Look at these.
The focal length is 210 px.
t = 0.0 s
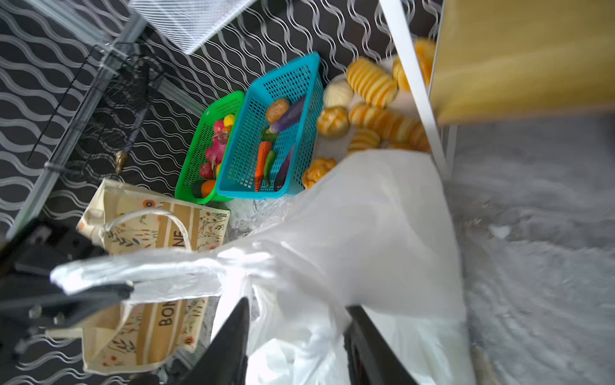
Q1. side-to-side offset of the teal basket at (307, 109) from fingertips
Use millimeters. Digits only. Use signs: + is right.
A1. 30

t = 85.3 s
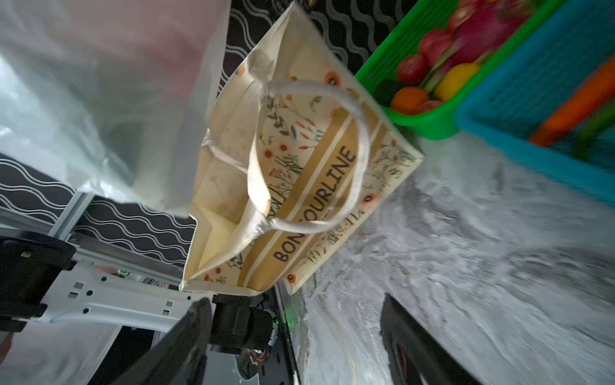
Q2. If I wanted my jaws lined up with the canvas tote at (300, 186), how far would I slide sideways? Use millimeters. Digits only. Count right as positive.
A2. 9

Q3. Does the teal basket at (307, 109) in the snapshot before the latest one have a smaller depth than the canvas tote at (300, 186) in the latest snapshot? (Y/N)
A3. N

